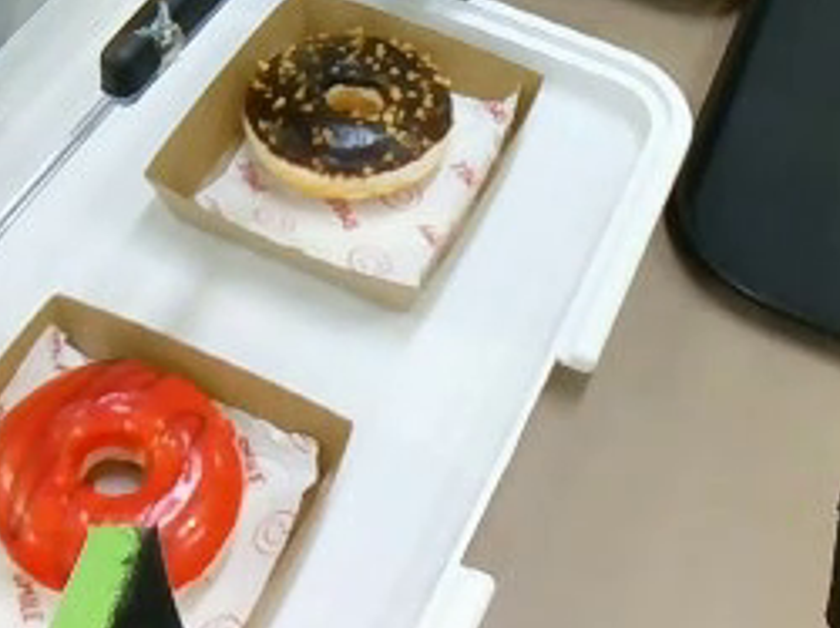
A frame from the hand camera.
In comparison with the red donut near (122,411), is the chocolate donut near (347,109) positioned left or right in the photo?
right
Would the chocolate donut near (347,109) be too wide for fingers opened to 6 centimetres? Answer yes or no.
yes
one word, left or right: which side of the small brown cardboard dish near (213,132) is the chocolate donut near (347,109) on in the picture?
right
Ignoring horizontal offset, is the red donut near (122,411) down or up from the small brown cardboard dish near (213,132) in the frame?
down
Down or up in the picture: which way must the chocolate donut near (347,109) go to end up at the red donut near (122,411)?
down
